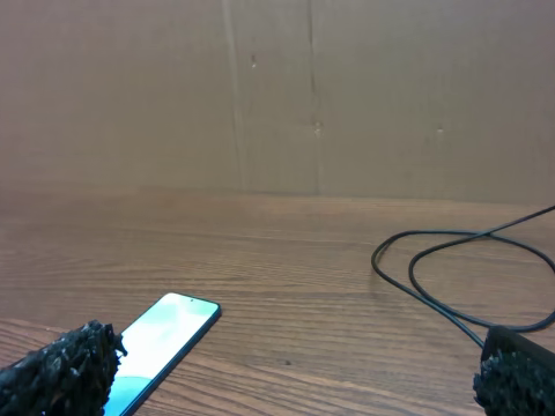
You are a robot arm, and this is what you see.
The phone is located 31.0 cm from the end effector's fingertips.
